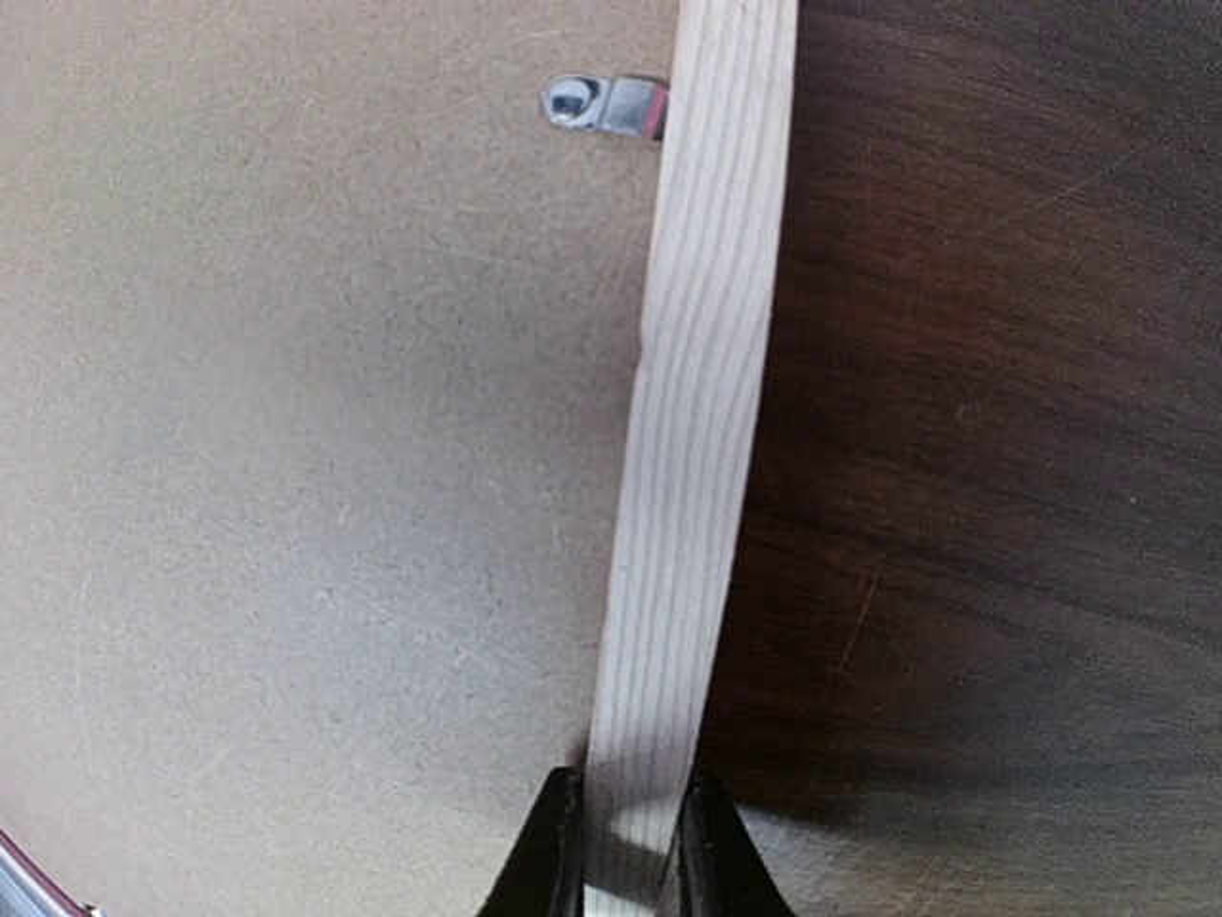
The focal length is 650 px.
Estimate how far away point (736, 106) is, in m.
0.070
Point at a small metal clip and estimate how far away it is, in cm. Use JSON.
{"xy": [625, 106], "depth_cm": 8.1}
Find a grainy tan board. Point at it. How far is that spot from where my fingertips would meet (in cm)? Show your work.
Where the fingertips would meet: pixel (630, 801), depth ~ 9.2 cm
Grainy tan board: pixel (728, 134), depth ~ 7.1 cm
Ahead = object depth - fingertip depth = 7.1 - 9.2 = -2.1 cm
Right of the fingertips ~ 1.1 cm
Down from the fingertips ~ -9.3 cm
Straight-line distance = sqrt(ahead**2 + right**2 + down**2) = sqrt((-2.1)**2 + 1.1**2 + (-9.3)**2) = 9.6 cm
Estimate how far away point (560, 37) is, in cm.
8.4
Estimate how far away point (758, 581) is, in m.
0.091
